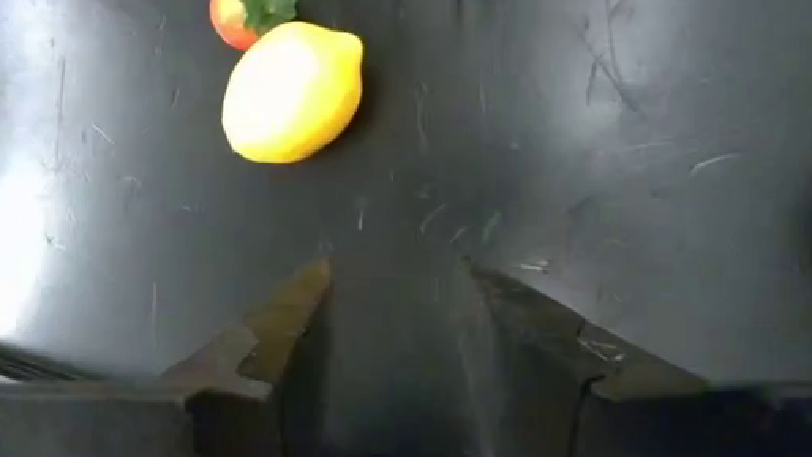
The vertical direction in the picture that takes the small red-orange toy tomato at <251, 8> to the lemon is down.
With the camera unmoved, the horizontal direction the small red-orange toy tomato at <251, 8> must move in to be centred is right.
